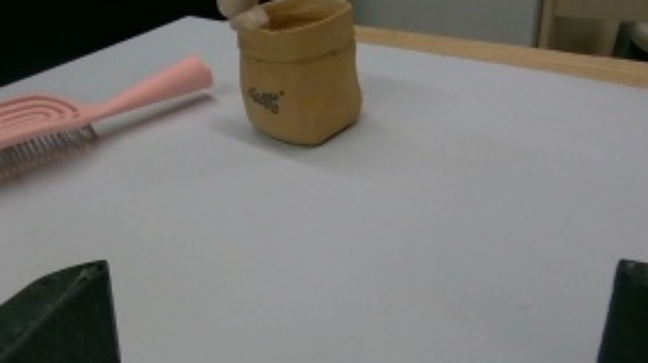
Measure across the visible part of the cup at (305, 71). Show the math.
Physical span ~ 7.6 cm
Edges: (239, 78), (355, 66)
Apparent span = sqrt((355 - 239)**2 + (78 - 66)**2) = 117 px
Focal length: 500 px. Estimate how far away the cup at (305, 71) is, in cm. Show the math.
Depth = focal length * physical span / apparent span = 500 * 7.6 / 117 = 32.5 cm
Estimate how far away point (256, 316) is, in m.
0.22
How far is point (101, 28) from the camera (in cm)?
131.4
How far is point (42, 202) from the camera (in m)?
0.33
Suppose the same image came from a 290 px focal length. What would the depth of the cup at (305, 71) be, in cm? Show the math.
Depth = focal length * physical span / apparent span = 290 * 7.6 / 117 = 18.8 cm
